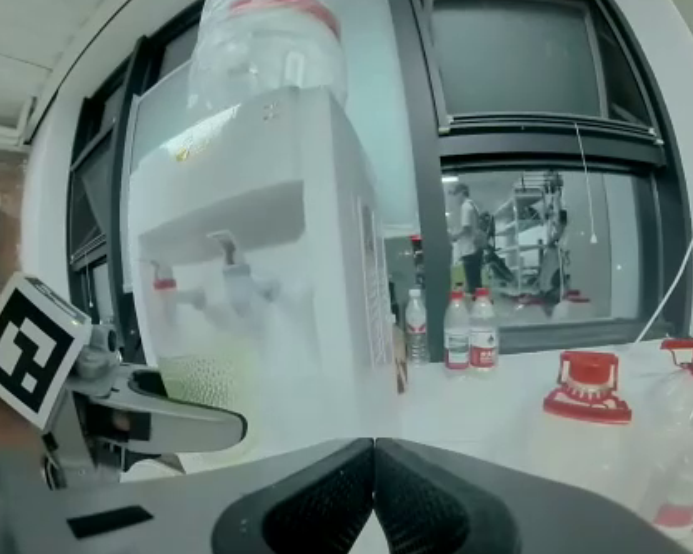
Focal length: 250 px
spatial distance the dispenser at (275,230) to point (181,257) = 14.2 centimeters
